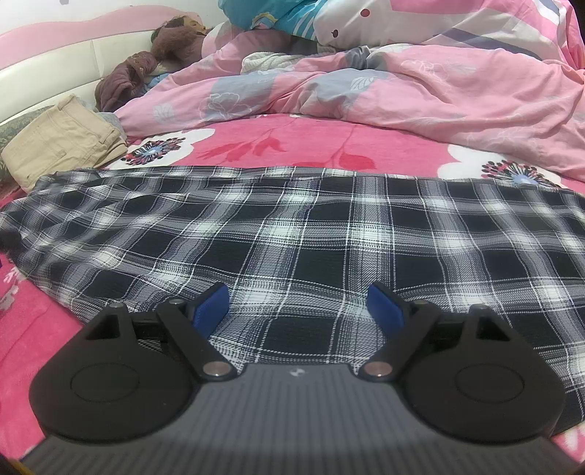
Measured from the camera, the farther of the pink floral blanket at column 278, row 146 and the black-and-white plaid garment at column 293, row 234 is the pink floral blanket.
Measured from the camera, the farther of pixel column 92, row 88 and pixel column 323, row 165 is pixel column 92, row 88.
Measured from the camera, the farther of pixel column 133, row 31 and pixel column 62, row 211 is pixel column 133, row 31.
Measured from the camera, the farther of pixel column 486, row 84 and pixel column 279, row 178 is pixel column 486, row 84.
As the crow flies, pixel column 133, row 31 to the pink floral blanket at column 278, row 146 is 122.7 centimeters.
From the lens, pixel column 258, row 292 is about 14.9 centimeters away.
